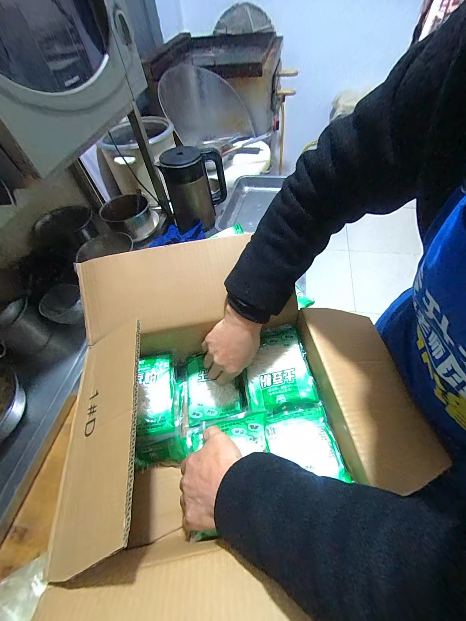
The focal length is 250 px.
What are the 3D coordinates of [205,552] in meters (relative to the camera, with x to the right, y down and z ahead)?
(-0.031, 0.275, 0.265)

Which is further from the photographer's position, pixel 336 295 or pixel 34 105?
pixel 336 295

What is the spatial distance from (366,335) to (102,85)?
0.729 meters

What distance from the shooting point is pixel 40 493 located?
47.0cm

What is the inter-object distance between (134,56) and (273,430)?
0.872 meters

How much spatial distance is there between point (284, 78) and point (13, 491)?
1.918 metres

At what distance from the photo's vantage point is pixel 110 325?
452 millimetres

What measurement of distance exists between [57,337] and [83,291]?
319 mm

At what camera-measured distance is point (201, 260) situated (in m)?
0.465

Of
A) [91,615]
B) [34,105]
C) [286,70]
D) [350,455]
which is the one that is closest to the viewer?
[91,615]

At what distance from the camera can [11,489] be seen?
48.1cm

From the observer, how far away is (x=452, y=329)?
0.170 m

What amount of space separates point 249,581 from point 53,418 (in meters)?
0.513

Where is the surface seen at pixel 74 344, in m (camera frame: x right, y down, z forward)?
(-0.450, 0.101, 0.719)

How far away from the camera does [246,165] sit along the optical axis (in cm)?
112.2

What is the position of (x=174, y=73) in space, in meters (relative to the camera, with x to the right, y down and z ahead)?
(-0.223, -0.912, 1.026)

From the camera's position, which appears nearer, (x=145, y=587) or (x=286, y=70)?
(x=145, y=587)

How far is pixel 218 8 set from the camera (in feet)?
4.834

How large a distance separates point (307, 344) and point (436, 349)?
0.236m

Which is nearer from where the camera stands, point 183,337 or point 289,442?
point 289,442

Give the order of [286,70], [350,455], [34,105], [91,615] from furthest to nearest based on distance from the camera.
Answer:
[286,70]
[34,105]
[350,455]
[91,615]

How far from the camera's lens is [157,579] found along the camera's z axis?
24.8 cm

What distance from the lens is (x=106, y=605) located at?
24.0 cm
